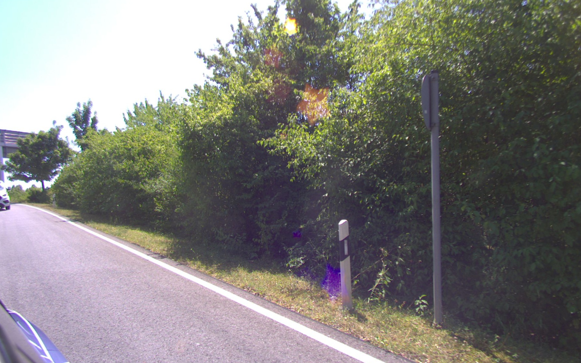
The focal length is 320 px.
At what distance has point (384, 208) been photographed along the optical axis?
492 centimetres

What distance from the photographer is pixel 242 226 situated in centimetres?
893

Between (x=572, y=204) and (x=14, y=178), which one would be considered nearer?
(x=572, y=204)

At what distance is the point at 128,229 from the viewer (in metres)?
10.5

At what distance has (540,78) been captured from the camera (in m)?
3.42

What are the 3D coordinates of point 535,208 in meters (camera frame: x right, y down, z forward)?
(2.73, 0.30, 3.55)

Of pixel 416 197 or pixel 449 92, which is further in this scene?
pixel 416 197

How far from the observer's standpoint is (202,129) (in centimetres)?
772

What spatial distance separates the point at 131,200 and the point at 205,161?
630cm

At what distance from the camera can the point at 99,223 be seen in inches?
488

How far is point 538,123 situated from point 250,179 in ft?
18.6

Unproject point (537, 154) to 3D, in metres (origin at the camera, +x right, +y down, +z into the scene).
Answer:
(2.62, -0.28, 3.37)

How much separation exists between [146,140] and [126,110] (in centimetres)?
939

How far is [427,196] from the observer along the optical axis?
430 centimetres

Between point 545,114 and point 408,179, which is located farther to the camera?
point 408,179

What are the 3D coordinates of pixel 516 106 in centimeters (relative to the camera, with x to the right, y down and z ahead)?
(253, -81, 355)

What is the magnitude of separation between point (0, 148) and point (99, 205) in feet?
119

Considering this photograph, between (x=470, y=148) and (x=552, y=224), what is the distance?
58.7 inches

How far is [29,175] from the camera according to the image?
103 feet

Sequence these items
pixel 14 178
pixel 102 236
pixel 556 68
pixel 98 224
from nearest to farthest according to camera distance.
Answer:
1. pixel 556 68
2. pixel 102 236
3. pixel 98 224
4. pixel 14 178

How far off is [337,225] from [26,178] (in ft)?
120

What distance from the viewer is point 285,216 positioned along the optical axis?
26.1ft

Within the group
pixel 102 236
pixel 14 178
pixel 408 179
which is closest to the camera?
pixel 408 179
